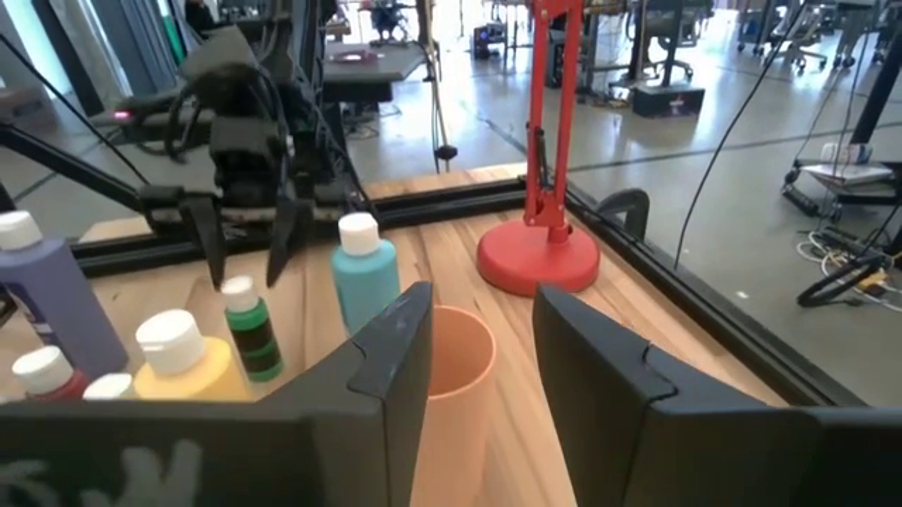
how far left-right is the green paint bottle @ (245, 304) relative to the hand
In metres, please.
0.179 to the left

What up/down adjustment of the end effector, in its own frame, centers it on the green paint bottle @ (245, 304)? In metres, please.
0.116 down

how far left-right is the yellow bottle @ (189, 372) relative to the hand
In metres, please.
0.146 to the left

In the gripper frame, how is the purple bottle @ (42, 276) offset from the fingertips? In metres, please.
0.340 to the left, 0.090 down, 0.242 forward

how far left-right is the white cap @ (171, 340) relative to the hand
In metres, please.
0.150 to the left

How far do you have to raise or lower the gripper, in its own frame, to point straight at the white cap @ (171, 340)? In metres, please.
0.065 down

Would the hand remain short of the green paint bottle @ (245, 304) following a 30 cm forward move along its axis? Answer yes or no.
no

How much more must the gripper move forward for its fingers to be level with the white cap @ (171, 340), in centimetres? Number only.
10.3

